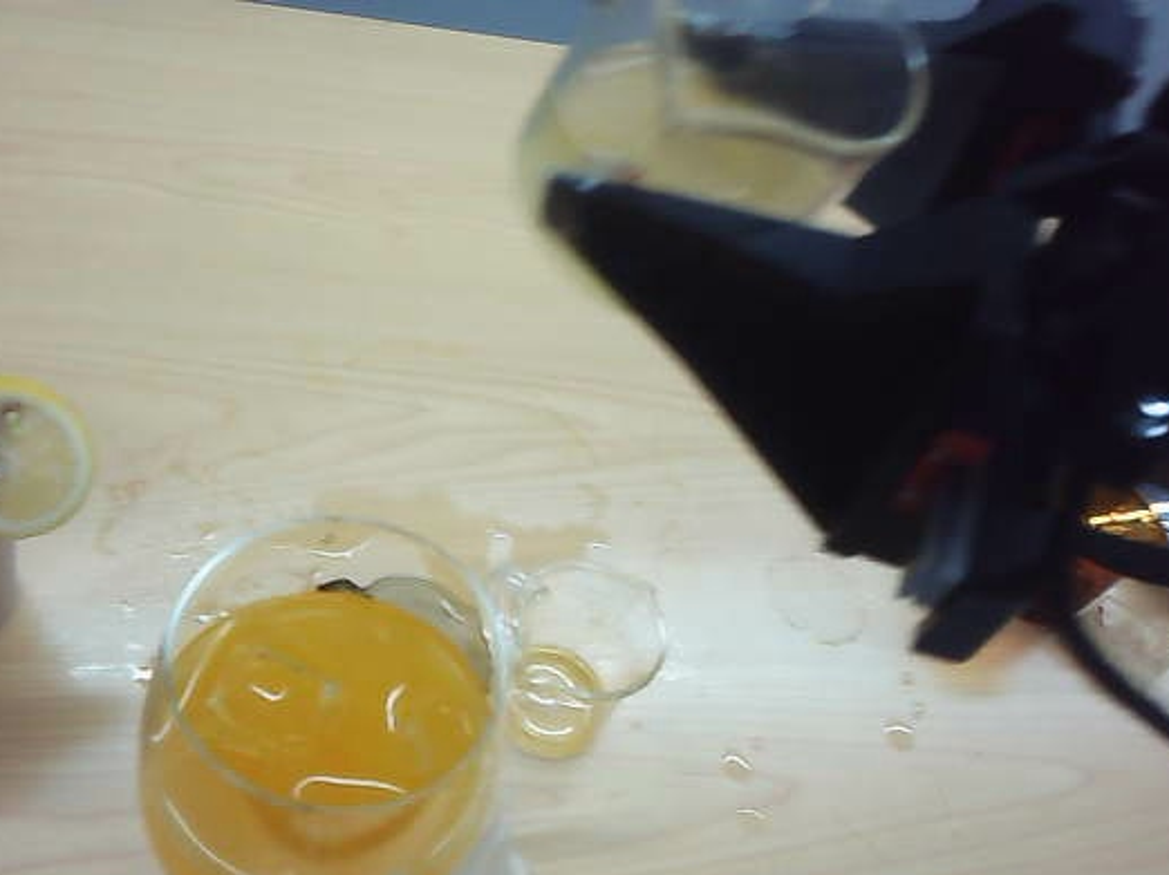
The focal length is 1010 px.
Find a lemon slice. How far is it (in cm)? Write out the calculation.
Pixel: (10, 426)
Opposite edges: (2, 377), (2, 535)
Size in the image = 535 - 377 = 158 px
Real size ≈ 5.1 cm
Distance from the camera = focal length * real size / size in the image = 1010 * 5.1 / 158 = 32.6 cm
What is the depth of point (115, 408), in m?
0.47
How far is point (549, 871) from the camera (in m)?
0.38
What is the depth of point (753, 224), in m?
0.17
